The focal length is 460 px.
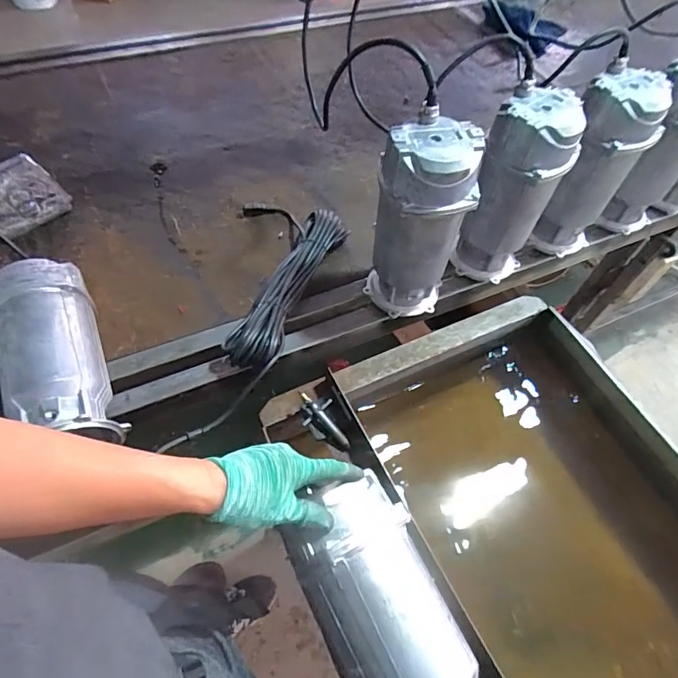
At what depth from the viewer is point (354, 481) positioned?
0.517 m

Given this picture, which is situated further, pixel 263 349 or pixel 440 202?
pixel 263 349

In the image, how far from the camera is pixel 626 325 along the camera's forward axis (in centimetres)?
186.2

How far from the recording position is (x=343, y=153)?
107.0cm

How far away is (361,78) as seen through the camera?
1.181 metres

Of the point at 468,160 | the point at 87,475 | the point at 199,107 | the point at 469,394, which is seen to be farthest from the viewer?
the point at 199,107

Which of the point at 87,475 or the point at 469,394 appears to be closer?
the point at 87,475

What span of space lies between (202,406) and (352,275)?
353 millimetres

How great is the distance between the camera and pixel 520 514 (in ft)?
2.563

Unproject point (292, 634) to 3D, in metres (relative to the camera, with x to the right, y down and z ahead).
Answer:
(-0.124, 0.795, 1.214)

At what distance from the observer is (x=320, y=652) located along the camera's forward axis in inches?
47.29

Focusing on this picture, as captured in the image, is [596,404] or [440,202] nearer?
[440,202]

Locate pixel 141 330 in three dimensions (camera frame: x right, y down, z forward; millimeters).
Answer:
(-331, -14, 768)

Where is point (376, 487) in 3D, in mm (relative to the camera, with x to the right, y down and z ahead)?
(44, 175, 533)

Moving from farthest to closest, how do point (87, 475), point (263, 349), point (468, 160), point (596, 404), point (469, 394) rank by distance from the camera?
point (469, 394) → point (596, 404) → point (263, 349) → point (468, 160) → point (87, 475)

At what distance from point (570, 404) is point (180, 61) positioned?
131.7 centimetres

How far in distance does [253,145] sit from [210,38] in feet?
1.575

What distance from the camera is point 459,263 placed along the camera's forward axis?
865 millimetres

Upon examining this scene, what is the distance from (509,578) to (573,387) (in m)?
0.343

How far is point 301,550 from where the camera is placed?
49.0cm

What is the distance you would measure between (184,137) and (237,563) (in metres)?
1.123

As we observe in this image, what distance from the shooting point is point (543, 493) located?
794 millimetres

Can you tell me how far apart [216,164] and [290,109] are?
10.90 inches
